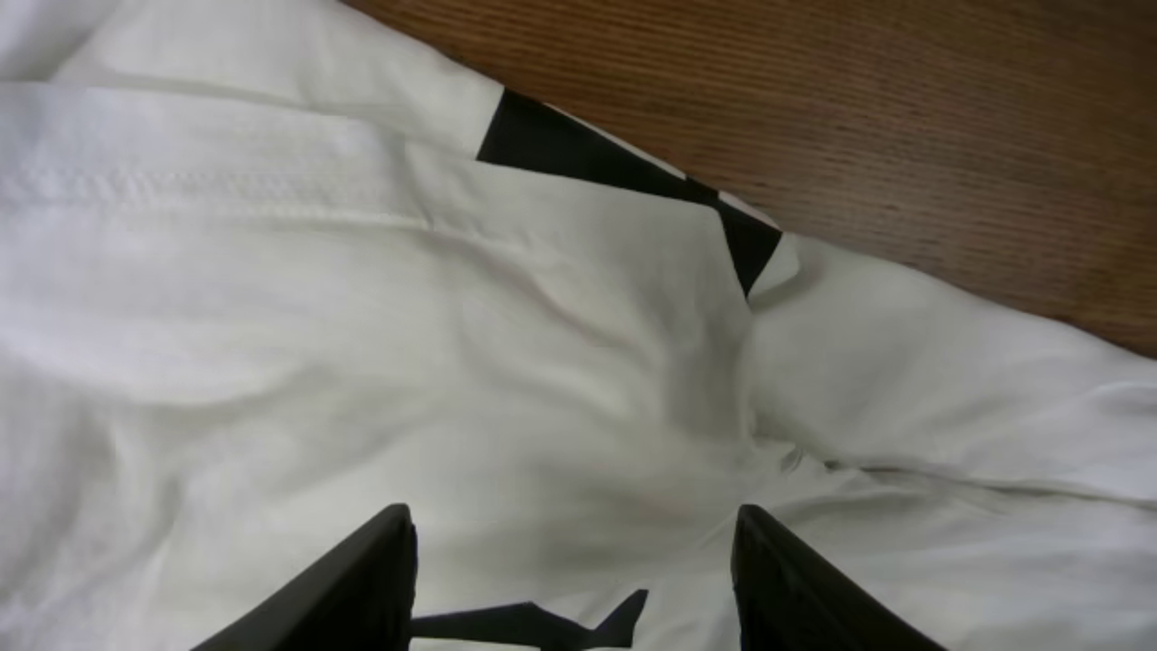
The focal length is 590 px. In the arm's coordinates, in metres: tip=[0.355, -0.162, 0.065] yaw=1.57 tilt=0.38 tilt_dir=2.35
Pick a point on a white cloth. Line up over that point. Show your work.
White cloth: pixel (344, 322)
Spot straight below the gripper: (511, 413)
Error right in the picture ≈ -0.039 m
Error up in the picture ≈ 0.025 m
Picture right, in the arm's axes = (cos(yaw), sin(yaw)) = (cos(1.57), sin(1.57)) = (0.001, 1.000)
Picture up, in the arm's axes = (-sin(yaw), cos(yaw)) = (-1.000, 0.001)
Move = error right * picture right + error up * picture up = -0.039 * (0.001, 1.000) + 0.025 * (-1.000, 0.001) = (-0.025, -0.039) m
New position = tip + move = (0.355, -0.162) + (-0.025, -0.039) = (0.330, -0.201) m
Length of the move = sqrt((-0.025)^2 + (-0.039)^2) = 0.046 m
Lined up before moving (within 0.02 m)? 0.046 >= 0.02, so no
